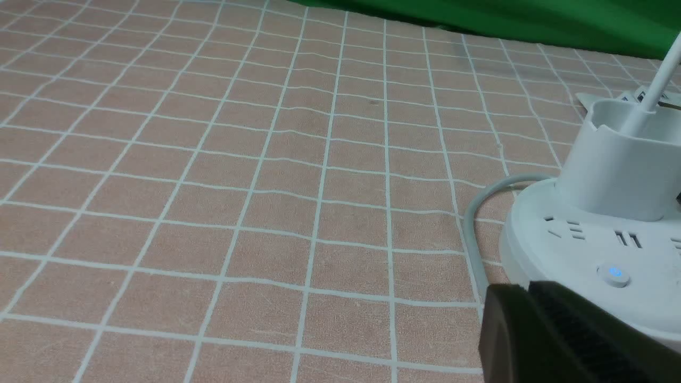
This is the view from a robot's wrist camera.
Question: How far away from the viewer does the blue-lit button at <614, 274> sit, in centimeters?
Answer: 26.3 centimeters

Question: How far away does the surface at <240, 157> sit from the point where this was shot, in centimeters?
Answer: 37.9 centimeters

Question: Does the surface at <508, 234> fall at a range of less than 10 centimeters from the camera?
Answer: no

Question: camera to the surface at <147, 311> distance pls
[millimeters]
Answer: 261 millimeters

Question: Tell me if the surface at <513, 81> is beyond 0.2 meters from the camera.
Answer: yes

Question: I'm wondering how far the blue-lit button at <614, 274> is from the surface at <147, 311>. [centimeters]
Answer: 25.4 centimeters

